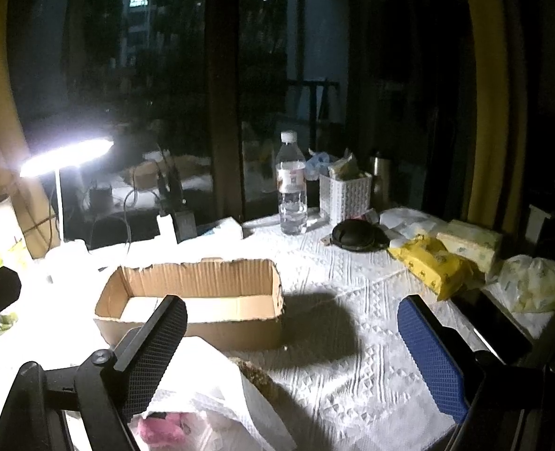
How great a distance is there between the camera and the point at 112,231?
0.579 m

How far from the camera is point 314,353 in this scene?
35.6 centimetres

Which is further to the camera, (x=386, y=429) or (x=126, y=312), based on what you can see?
(x=126, y=312)

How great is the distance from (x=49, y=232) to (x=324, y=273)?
24.08 inches

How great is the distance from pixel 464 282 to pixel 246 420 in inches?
16.12

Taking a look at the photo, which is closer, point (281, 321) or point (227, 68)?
point (281, 321)

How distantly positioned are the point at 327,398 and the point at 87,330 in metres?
0.370

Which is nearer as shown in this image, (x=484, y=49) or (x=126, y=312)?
(x=126, y=312)

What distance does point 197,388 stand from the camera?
0.247 metres

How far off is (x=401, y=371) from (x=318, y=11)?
82.7 cm

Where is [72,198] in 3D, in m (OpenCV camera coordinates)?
(-0.446, -0.054, 0.514)

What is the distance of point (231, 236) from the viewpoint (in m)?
0.625

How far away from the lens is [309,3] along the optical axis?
1.984 ft

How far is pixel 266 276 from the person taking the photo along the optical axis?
0.449 m

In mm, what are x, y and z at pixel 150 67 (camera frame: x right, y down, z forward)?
(-302, -365, 560)

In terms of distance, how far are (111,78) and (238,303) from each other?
568 millimetres

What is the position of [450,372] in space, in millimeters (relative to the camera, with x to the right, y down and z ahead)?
(49, 43, 65)

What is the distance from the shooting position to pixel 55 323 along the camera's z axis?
36.7 centimetres

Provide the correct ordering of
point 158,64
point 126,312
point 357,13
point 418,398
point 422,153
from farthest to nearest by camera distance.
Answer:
1. point 422,153
2. point 357,13
3. point 158,64
4. point 126,312
5. point 418,398

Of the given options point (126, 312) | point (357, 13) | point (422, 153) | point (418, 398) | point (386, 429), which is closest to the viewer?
point (386, 429)

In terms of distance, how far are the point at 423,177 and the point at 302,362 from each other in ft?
3.053

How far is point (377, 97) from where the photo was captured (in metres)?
0.803

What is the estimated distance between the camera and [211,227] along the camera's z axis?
0.642 meters
